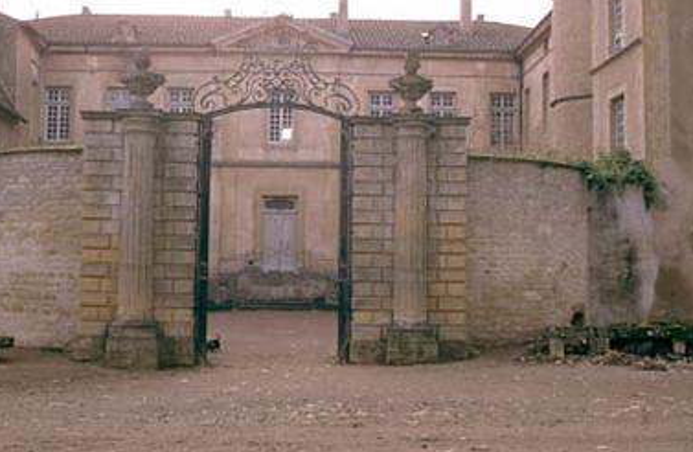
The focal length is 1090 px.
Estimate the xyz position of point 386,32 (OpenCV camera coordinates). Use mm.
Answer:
(1450, -6983, 38860)

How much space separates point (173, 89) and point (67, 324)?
20221mm

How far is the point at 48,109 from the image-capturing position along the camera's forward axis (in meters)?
36.6

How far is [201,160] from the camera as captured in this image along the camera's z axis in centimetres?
1607

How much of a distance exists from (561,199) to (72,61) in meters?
23.0

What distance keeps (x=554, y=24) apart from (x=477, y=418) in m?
18.0

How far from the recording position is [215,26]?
128 ft

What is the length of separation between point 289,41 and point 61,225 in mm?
20675

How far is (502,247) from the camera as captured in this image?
17.9 metres

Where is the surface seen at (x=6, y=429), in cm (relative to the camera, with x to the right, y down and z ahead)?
(-321, 191, 1029)

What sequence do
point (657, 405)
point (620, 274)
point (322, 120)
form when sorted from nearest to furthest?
point (657, 405) < point (620, 274) < point (322, 120)

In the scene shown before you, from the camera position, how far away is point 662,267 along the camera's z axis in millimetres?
19566

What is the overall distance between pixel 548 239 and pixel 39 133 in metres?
22.3

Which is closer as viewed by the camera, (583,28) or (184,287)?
(184,287)

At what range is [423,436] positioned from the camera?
33.0 feet

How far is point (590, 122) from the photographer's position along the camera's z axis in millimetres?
25540

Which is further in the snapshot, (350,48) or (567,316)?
(350,48)

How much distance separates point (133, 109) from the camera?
52.2 ft

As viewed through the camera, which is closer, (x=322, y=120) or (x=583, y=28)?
(x=583, y=28)

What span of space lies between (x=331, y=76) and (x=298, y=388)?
81.9 ft

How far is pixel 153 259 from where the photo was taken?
619 inches

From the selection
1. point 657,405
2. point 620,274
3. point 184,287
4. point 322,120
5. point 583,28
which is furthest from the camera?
point 322,120

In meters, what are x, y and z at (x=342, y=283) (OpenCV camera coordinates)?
(-0.06, 0.85, 16.23)
